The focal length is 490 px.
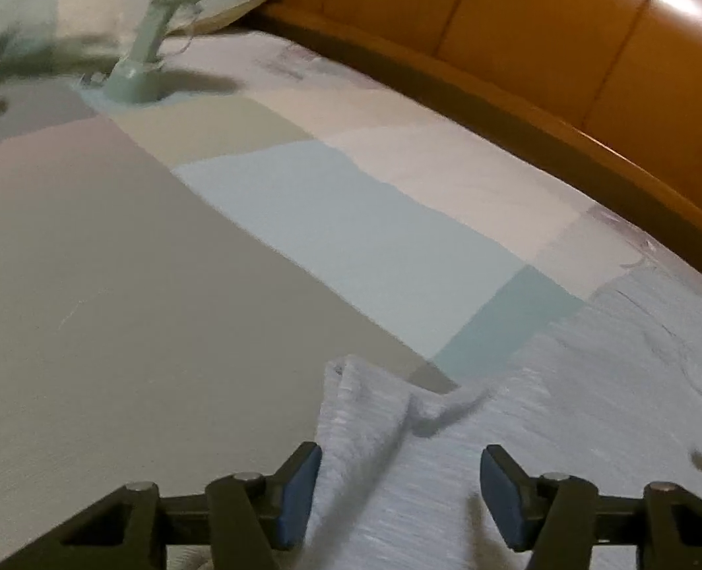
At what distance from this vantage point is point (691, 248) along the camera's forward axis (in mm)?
548

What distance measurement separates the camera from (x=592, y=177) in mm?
614

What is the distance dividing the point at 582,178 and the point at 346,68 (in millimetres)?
424

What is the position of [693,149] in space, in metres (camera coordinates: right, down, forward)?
(0.448, -0.198, 0.523)

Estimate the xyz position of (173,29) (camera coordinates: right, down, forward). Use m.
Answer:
(-0.301, -0.428, 0.698)

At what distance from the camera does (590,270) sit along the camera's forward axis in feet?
1.353

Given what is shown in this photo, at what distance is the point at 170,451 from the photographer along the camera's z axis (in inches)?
6.96

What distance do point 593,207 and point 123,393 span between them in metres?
0.589

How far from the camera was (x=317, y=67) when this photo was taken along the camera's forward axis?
740mm

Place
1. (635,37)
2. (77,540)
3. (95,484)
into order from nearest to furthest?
1. (77,540)
2. (95,484)
3. (635,37)

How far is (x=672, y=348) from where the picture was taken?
0.970 feet

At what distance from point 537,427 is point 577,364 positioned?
0.063 metres

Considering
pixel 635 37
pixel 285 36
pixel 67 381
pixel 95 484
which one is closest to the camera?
pixel 95 484

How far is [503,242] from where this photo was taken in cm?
40.9

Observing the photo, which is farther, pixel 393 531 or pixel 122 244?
pixel 122 244

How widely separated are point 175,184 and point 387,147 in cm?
25.5

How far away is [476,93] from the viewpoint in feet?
2.235

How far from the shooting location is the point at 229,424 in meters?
0.195

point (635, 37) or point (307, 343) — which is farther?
point (635, 37)

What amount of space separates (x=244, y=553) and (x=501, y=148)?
0.703m

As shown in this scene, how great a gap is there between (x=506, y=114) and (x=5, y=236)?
0.640 metres

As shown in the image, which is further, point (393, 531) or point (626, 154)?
point (626, 154)

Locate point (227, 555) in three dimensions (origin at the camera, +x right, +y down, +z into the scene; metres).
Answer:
(-0.021, 0.043, 0.070)
